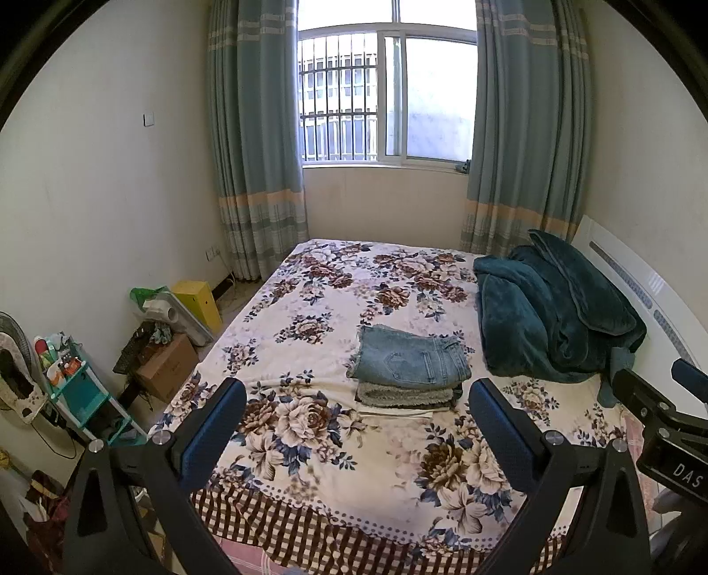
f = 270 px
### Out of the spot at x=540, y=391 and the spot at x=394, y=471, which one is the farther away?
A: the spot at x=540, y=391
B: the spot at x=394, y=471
A

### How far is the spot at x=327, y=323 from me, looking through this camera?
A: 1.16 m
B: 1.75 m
A

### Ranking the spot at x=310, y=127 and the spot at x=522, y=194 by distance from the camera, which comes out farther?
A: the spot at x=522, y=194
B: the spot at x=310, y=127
B

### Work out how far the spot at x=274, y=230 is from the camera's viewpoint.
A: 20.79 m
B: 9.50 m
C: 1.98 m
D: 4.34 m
C

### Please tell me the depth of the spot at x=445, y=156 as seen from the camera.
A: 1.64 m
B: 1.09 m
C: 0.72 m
A

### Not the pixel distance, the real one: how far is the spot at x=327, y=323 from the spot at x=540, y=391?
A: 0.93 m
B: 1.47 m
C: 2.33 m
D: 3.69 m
A

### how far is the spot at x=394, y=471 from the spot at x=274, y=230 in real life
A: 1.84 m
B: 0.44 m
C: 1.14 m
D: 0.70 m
A

